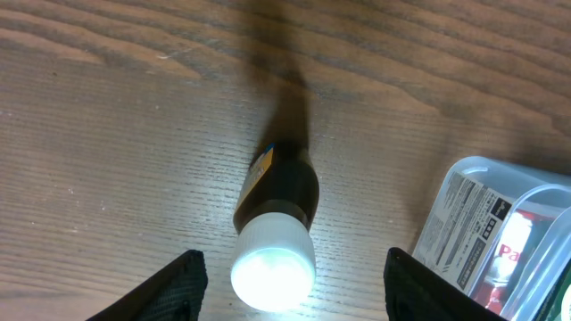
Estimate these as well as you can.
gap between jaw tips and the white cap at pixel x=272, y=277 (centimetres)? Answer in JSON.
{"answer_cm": 0.6}
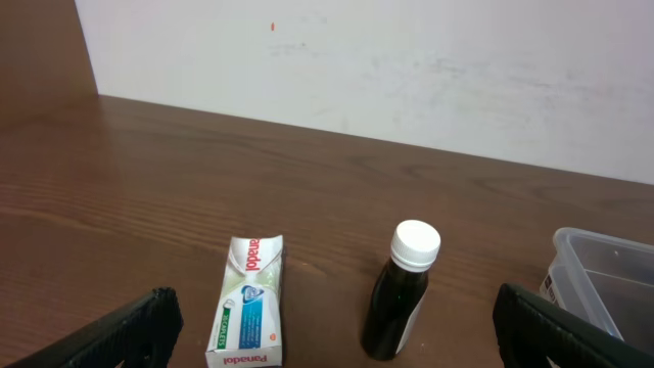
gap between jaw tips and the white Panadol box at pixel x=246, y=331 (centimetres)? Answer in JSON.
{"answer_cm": 16.5}
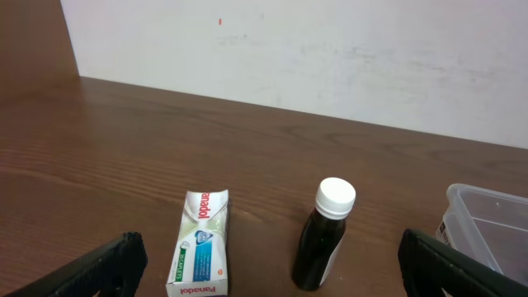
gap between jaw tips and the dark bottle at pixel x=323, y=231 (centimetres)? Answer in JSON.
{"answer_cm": 13.8}
